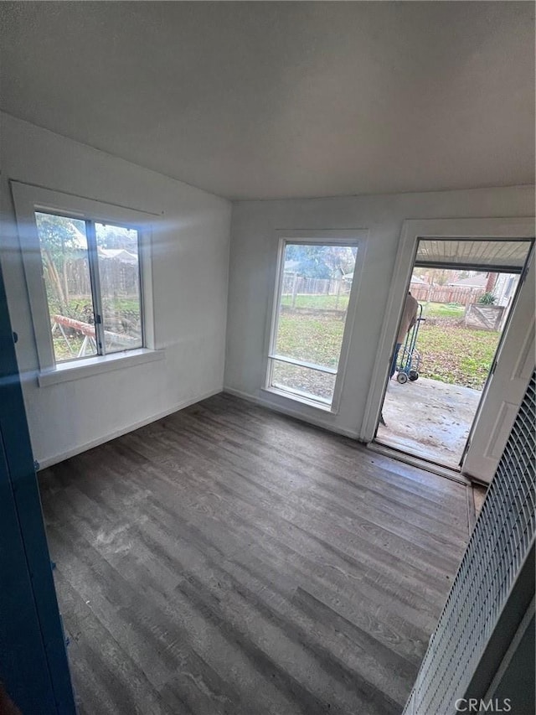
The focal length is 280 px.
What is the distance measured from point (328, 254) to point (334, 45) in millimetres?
2038

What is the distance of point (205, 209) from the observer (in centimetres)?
306

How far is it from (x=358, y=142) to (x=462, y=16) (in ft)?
2.77

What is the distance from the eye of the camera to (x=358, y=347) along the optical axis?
288 cm

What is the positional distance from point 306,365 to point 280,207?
5.83ft

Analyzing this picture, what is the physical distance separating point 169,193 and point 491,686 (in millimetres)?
3350

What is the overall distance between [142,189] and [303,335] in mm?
2134

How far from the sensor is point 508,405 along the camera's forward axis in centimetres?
228

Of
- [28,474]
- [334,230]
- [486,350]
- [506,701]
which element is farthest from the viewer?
[486,350]

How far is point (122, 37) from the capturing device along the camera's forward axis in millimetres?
1015

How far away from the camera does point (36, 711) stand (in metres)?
0.82

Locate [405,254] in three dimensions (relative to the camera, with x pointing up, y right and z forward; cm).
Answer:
(92, 123, 249)

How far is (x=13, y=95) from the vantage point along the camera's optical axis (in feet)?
4.71

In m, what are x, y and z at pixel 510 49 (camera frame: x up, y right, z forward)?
(1.01, 0.80, 0.92)

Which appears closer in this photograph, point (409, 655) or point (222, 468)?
point (409, 655)

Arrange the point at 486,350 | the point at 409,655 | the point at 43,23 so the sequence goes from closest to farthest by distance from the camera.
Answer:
the point at 43,23 < the point at 409,655 < the point at 486,350

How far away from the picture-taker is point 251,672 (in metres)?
1.21

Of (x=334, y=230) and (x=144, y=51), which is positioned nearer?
(x=144, y=51)

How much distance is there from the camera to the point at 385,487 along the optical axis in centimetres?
236

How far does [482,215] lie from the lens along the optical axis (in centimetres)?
217

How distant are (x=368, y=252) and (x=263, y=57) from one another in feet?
6.15

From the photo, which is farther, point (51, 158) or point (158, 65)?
point (51, 158)

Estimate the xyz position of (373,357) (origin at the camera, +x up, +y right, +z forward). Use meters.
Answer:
(0.00, 1.07, 2.80)
